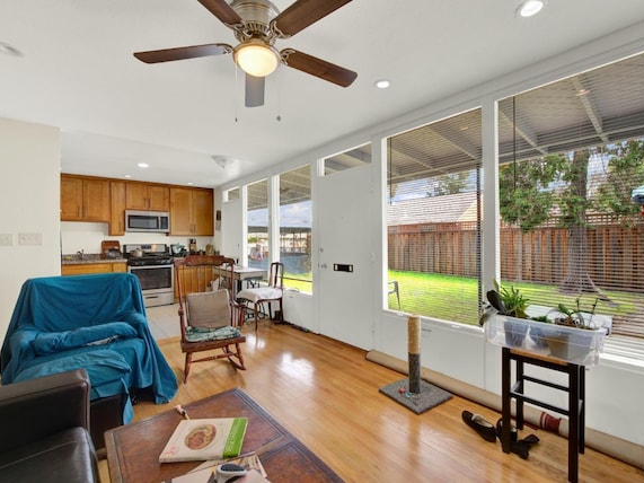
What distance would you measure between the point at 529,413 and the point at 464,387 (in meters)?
0.46

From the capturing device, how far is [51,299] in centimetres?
247

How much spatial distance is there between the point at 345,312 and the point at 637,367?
245 centimetres

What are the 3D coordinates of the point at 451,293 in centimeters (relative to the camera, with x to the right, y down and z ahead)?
(115, 47, 270)

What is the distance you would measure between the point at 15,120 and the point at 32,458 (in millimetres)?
3314

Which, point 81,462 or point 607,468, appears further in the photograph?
point 607,468

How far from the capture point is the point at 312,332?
4.12m

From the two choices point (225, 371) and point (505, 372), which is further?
point (225, 371)

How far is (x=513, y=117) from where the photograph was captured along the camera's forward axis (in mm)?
2304

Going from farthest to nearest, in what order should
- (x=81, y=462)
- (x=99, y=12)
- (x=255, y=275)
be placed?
(x=255, y=275) → (x=99, y=12) → (x=81, y=462)

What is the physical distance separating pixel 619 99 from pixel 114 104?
3.75 meters

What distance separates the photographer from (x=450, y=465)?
171 centimetres

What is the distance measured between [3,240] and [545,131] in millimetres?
4851

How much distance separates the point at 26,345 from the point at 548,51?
3928 mm

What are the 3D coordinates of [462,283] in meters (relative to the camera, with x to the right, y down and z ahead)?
(1.22, 0.36, 2.62)

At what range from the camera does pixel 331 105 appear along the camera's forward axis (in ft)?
8.88

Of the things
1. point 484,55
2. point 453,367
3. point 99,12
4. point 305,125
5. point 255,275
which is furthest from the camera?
point 255,275

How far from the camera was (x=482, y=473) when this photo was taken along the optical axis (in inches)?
64.7

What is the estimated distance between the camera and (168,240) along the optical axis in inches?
256

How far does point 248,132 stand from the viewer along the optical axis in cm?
337

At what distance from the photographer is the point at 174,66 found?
6.83 ft

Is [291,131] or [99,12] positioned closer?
[99,12]

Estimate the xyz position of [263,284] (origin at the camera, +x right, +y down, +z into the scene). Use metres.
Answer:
(-1.03, 0.76, 5.37)
